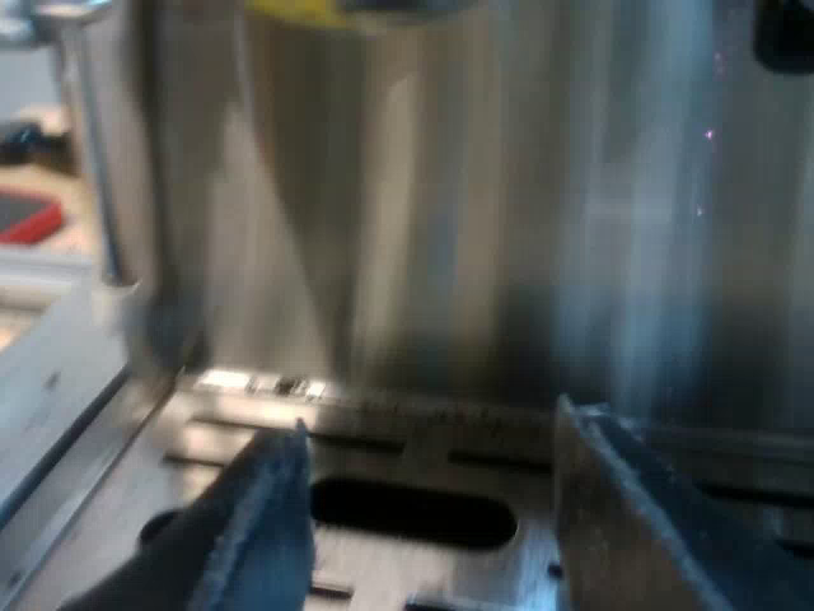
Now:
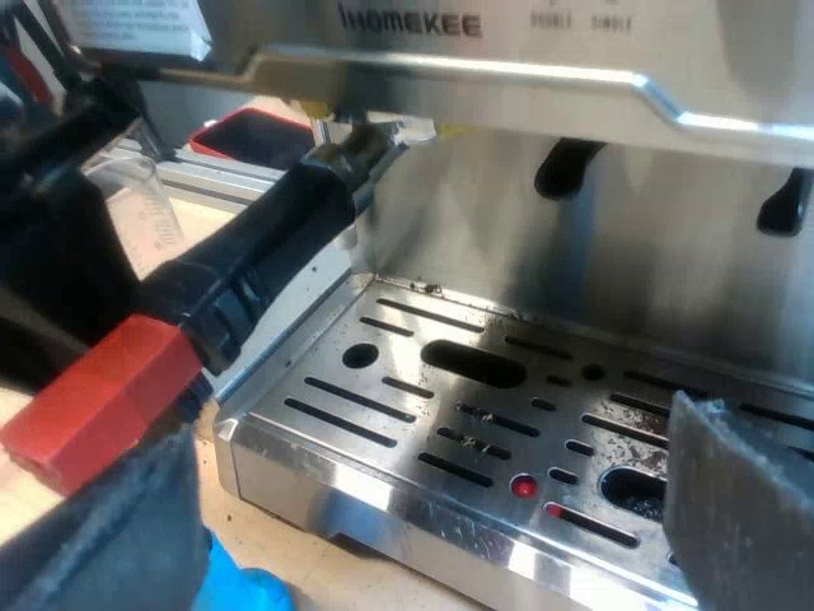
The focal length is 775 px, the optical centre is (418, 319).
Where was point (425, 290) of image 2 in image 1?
[278, 390]
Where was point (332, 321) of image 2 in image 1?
[101, 474]
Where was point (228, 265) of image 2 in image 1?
out of view
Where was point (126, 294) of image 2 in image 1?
moved
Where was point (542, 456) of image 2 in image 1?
out of view
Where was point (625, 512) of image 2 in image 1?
out of view
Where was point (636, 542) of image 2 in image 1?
out of view
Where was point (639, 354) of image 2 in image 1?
[678, 452]
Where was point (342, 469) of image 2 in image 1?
out of view
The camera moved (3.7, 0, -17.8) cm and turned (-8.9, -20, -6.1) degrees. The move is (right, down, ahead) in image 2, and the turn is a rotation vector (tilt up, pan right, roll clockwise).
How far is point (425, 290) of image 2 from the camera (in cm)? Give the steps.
Same point in image 1: (278, 390)
Lens distortion: small
With the camera's turn undone = (278, 390) rotated by (8.9, 20, 6.1) degrees = (551, 268)
Shift in x = 551 - 425 = 126 px
Pixels from centre = 551 - 418 = 133 px
Depth = (focal length * move right - pixels from centre * move ahead) / shift = (775 * 3.7 - 133 * (-17.8)) / 126 = (2867.5 - (-2367.4)) / 126 = 5234.9 / 126 = 41.5 cm
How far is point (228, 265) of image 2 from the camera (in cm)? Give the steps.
Same point in image 1: out of view, so can't triangulate
Estimated depth: about 21.8 cm
